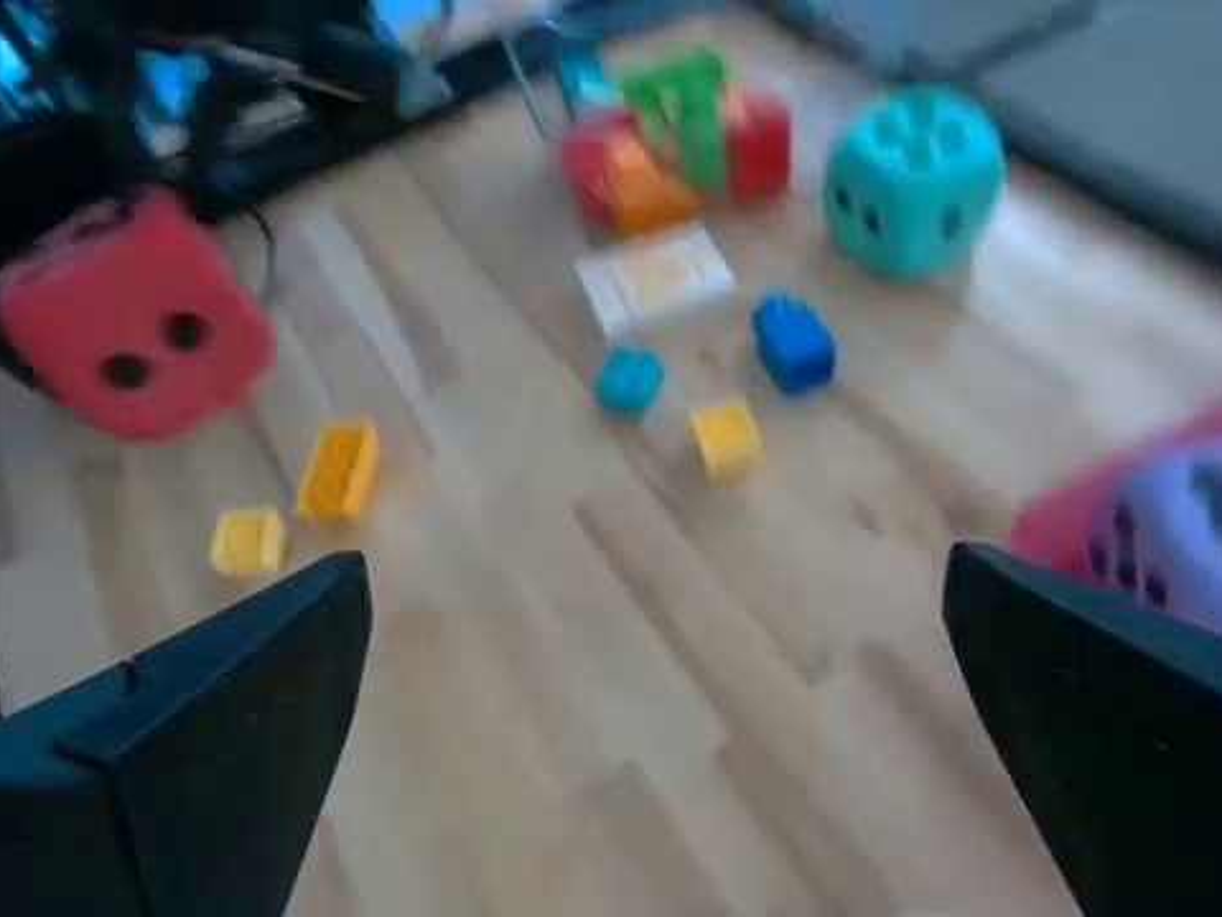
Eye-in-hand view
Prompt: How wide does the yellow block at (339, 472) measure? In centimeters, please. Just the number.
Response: 4.1

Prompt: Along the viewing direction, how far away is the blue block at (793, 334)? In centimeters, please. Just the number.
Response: 47.8

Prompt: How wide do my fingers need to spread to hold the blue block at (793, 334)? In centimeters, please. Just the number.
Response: 4.0

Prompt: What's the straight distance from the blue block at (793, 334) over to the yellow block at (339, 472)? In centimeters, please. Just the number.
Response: 27.5

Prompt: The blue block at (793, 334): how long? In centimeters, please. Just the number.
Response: 6.3

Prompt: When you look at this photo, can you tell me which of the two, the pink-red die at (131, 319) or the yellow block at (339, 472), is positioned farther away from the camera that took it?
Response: yellow block

